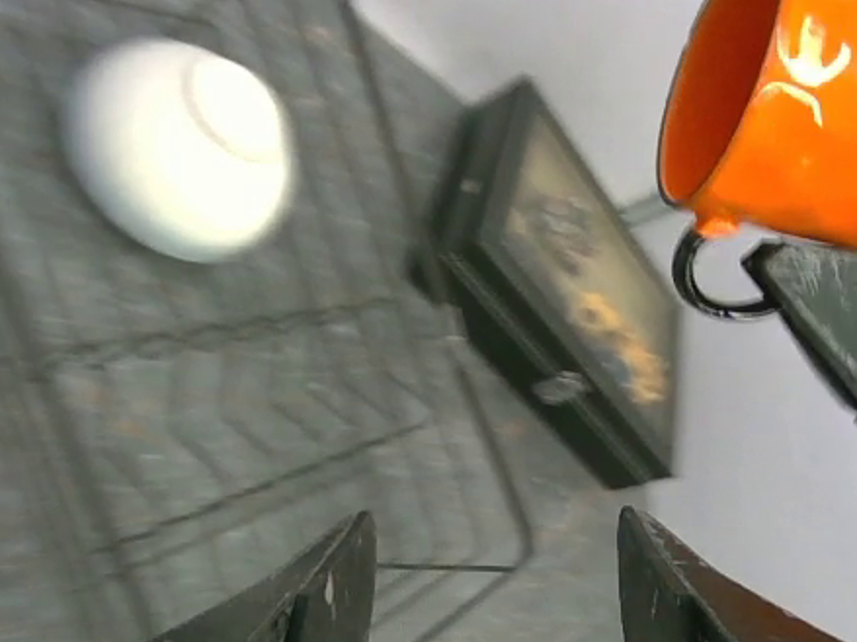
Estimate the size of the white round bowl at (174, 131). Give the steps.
True size ≈ 10.1 cm
Opposite edges: (134, 237), (223, 59)
Size in the image = √((223 - 134)² + (237 - 59)²) = 199 px
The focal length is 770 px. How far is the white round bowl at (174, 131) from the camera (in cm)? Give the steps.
Distance = focal length × true size / size in the image = 770 × 10.1 / 199 = 39.1 cm
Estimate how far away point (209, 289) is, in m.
0.46
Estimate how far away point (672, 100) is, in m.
0.28
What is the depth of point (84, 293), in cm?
39.2
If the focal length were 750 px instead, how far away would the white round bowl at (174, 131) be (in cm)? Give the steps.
Distance = focal length × true size / size in the image = 750 × 10.1 / 199 = 38.1 cm
